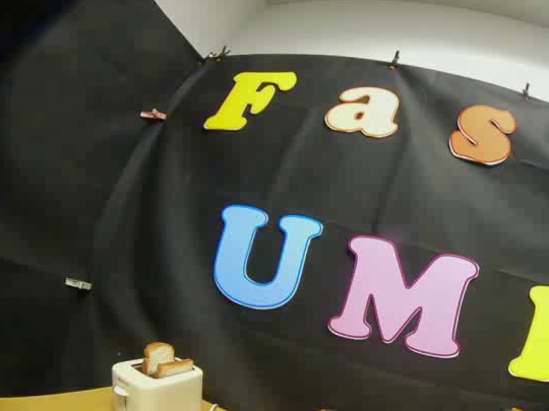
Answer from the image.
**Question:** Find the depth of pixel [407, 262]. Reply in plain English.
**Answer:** Along the camera's viewing axis, pixel [407, 262] is 73.9 centimeters out.

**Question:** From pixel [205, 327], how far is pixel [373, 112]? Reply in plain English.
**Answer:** From pixel [205, 327] to pixel [373, 112] it is 86.0 centimeters.

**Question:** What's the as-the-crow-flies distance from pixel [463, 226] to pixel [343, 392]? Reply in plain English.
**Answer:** The 3D distance between pixel [463, 226] and pixel [343, 392] comes to 56.6 centimeters.

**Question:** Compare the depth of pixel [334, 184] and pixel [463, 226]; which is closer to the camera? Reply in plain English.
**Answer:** Out of pixel [334, 184] and pixel [463, 226], closest to the camera is pixel [463, 226].

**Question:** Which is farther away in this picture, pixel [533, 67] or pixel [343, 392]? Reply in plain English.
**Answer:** In terms of distance to the camera, between pixel [533, 67] and pixel [343, 392] the larger belongs to pixel [533, 67].

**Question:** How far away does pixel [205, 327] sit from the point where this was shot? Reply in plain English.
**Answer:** The estimated depth of pixel [205, 327] from the camera is 88.2 centimeters.

